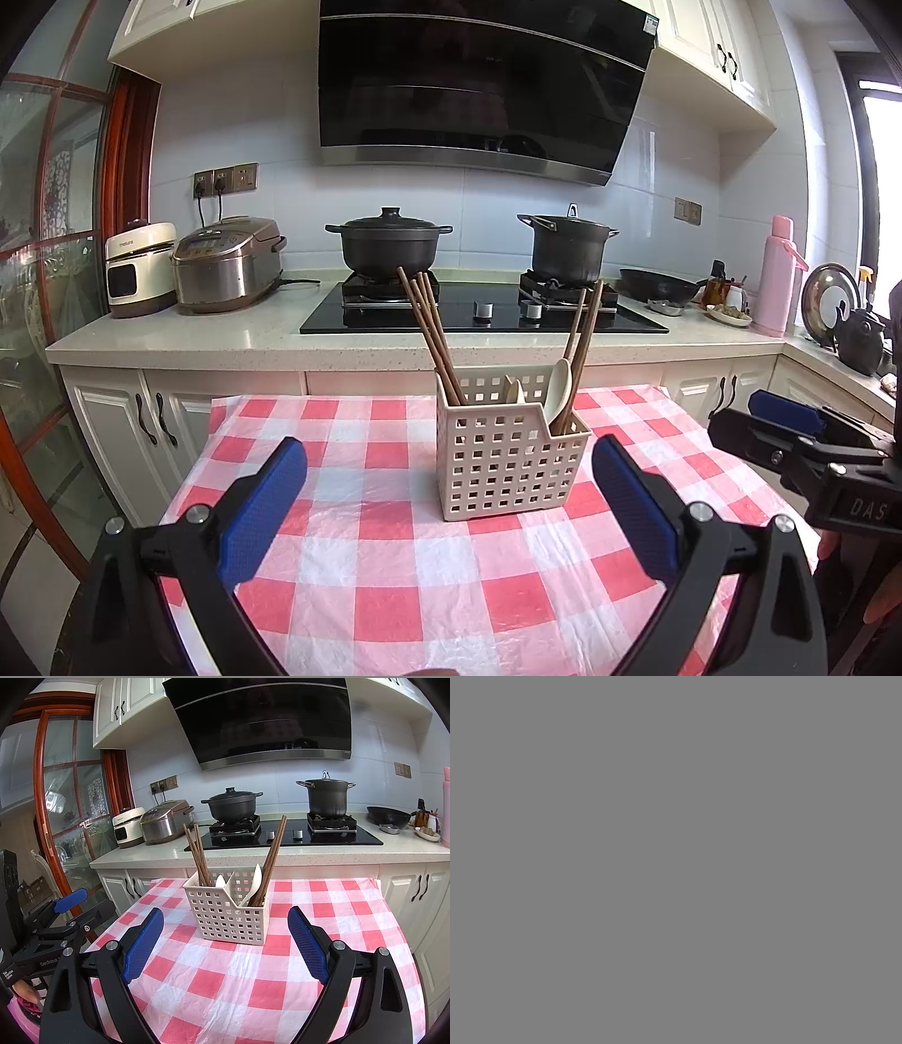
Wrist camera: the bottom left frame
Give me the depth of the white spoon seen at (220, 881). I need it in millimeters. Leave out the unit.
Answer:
310
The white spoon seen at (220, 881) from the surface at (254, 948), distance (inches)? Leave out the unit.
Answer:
6.2
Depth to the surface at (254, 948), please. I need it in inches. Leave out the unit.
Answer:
12.8
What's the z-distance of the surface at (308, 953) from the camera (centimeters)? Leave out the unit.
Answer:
7.9
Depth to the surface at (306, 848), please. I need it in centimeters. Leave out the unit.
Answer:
51.8
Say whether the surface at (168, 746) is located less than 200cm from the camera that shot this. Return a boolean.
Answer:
true
